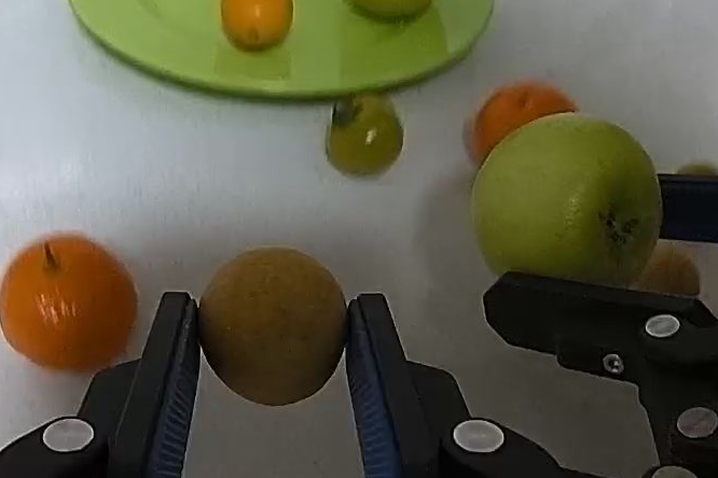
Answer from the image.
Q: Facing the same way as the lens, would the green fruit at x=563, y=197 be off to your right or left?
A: right
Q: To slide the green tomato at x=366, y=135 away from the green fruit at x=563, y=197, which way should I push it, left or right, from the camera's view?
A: left
